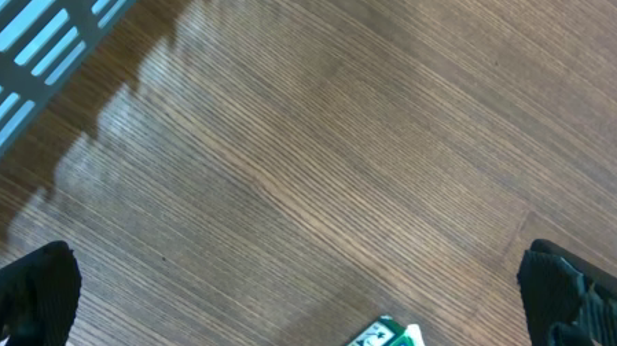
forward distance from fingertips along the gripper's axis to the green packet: 96 mm.
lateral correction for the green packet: Right.
